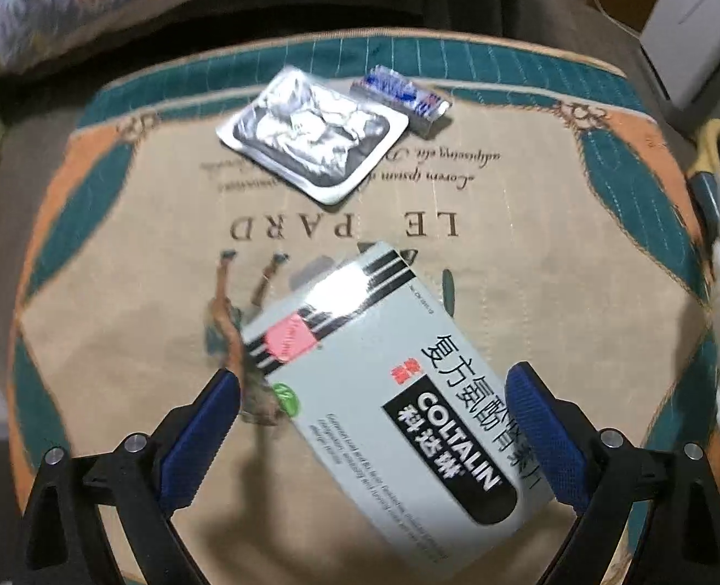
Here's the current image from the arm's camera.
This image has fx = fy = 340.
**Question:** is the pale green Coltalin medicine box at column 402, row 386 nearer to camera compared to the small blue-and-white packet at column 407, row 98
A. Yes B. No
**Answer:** A

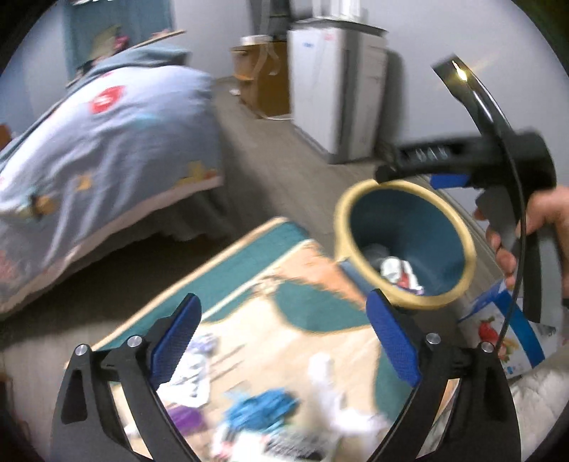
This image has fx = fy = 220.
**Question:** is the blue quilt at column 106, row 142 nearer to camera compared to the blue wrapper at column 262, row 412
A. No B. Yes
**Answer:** A

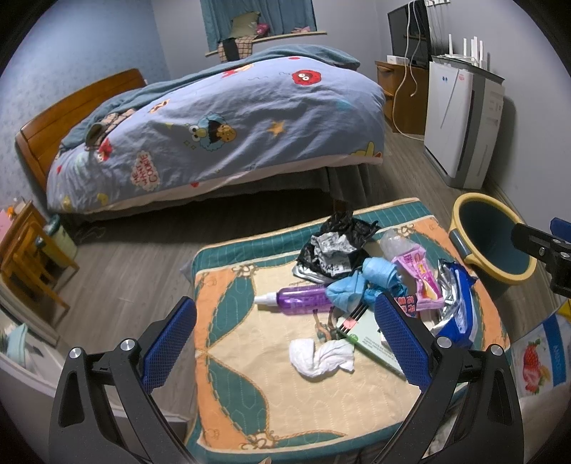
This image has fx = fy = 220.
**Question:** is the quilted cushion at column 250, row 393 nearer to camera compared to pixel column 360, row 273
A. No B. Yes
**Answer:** B

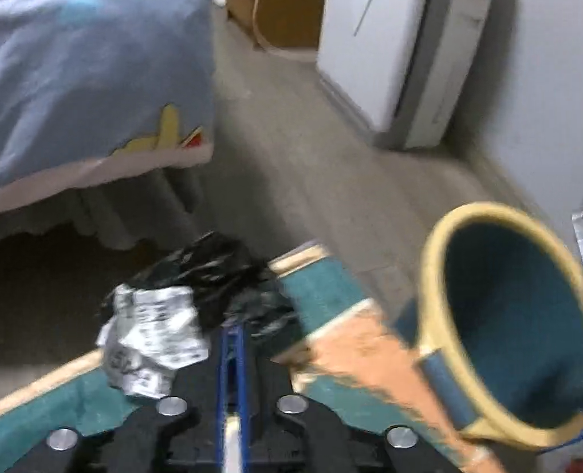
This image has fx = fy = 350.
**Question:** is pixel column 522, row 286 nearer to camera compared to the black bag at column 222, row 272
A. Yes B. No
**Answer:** B

